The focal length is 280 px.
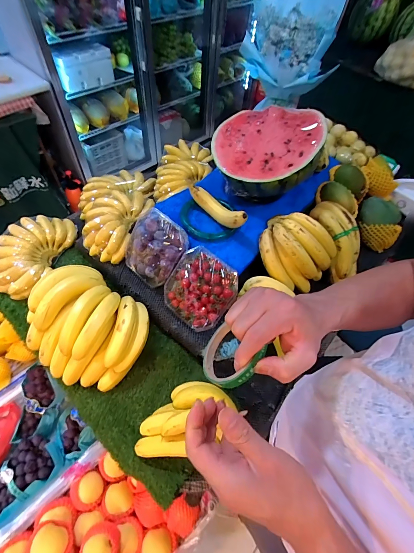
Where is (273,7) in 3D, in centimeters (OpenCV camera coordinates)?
(22.8, -91.8, 95.8)

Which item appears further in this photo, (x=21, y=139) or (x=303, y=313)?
(x=21, y=139)

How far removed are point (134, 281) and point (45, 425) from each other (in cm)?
63.1

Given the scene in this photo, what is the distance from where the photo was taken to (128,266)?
2.201 feet

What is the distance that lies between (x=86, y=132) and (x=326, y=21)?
1.520 metres

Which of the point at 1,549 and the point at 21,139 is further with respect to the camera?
the point at 21,139

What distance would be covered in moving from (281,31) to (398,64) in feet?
2.350

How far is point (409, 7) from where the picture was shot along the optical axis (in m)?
1.294

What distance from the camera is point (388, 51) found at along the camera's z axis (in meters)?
1.321

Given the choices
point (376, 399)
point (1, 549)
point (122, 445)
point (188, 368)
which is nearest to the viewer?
point (376, 399)

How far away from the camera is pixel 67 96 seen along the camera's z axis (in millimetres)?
1668

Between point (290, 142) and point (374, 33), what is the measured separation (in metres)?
1.325

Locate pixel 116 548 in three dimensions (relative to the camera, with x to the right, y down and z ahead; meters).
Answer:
(-0.224, 0.675, 0.697)

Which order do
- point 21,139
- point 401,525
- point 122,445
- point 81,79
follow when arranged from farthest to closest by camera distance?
point 81,79, point 21,139, point 122,445, point 401,525

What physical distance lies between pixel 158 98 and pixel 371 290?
219.6cm

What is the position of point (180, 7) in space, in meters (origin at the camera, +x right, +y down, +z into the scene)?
(-0.170, -1.732, 1.802)

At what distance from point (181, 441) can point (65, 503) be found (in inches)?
21.55

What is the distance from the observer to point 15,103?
4.614 ft

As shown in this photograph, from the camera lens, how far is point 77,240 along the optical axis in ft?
2.469

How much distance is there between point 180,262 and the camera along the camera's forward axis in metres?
0.593

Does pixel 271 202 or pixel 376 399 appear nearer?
pixel 376 399

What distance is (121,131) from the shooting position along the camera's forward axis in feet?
6.940

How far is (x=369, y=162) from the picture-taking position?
0.889m
